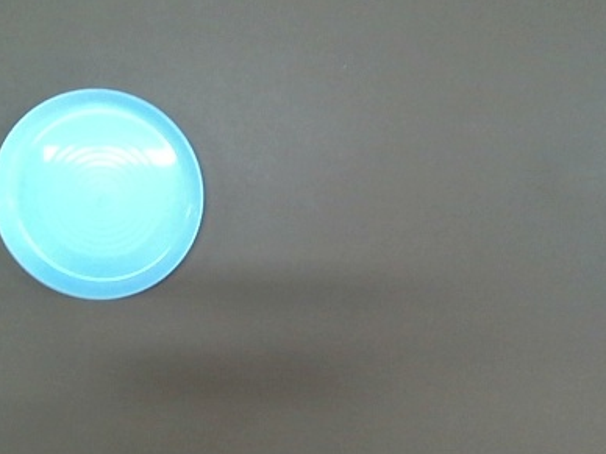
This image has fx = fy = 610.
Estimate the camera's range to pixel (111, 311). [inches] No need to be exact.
22 in.
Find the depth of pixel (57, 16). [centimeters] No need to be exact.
53 cm.
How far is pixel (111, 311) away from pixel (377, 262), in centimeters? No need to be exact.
26 cm.
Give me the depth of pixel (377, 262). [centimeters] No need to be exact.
59 cm.
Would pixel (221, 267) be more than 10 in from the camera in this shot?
Yes.
